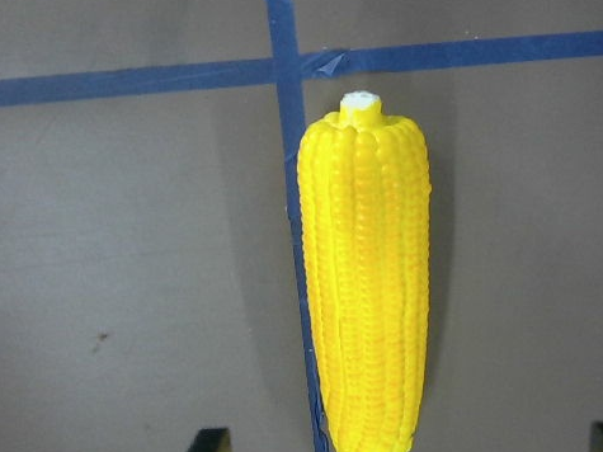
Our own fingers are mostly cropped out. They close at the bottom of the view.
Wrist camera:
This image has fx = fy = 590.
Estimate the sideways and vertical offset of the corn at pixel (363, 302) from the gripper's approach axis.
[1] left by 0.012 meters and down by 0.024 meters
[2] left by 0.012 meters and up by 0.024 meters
2
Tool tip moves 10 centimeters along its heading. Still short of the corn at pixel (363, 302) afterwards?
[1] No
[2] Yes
1
